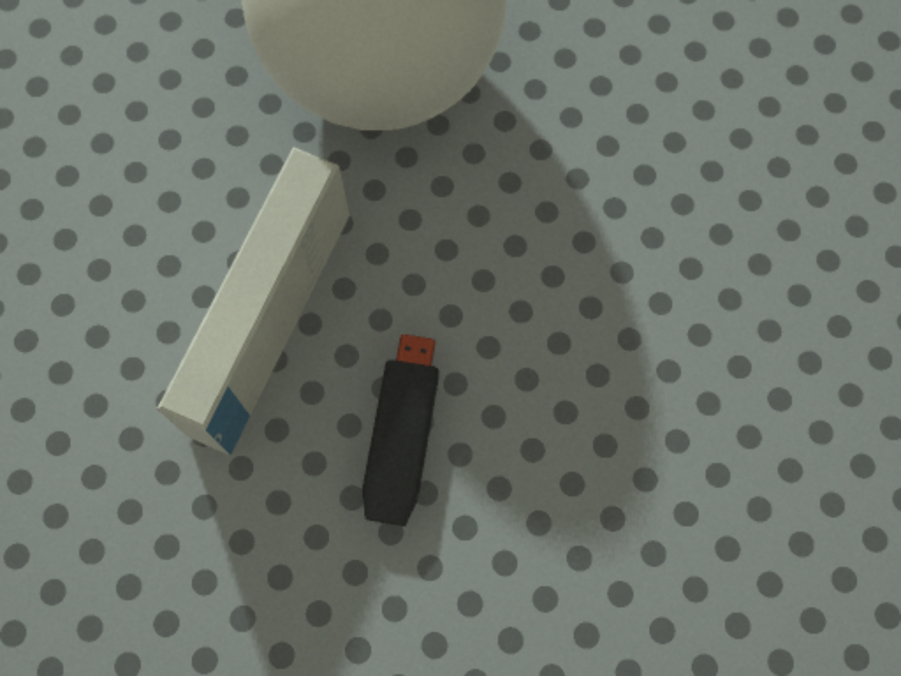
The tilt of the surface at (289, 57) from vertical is 21°.
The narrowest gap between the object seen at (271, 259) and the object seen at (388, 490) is 2.4 cm.
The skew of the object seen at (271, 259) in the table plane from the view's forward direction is 22°.
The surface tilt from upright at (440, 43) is 31°.
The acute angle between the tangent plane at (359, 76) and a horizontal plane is 67°.
